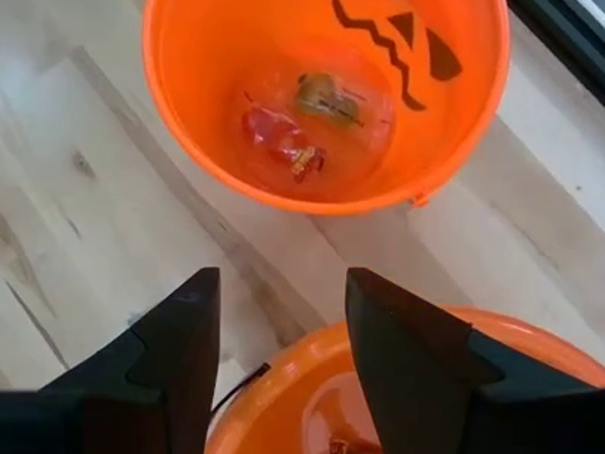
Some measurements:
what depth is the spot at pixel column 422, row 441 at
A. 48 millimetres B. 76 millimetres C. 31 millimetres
B
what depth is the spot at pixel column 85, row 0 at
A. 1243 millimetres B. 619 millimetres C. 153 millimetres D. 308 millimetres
D
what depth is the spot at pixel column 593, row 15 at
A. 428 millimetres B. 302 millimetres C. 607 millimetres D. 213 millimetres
B
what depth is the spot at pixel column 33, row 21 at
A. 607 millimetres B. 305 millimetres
B
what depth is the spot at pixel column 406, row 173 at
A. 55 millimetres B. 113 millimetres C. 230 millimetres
C
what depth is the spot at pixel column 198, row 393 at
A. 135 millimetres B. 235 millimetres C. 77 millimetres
C
